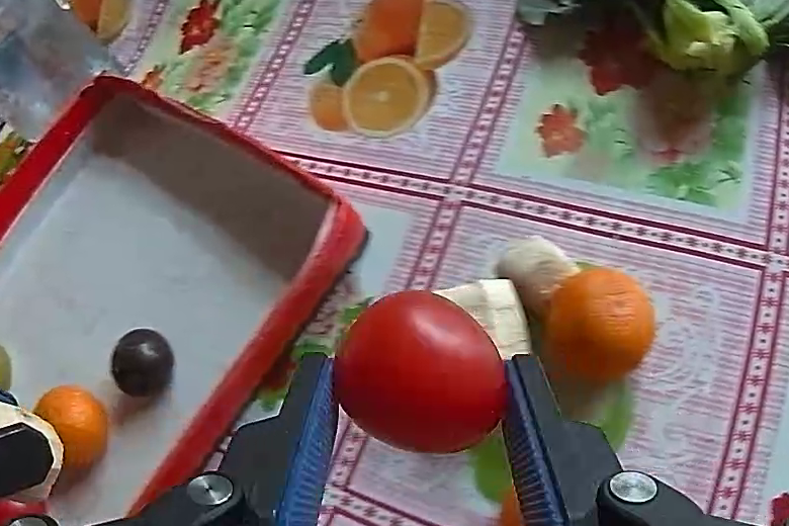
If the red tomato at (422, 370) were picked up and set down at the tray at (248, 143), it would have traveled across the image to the left.
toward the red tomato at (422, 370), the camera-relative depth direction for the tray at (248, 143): closer
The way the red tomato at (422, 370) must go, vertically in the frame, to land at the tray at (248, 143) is up.
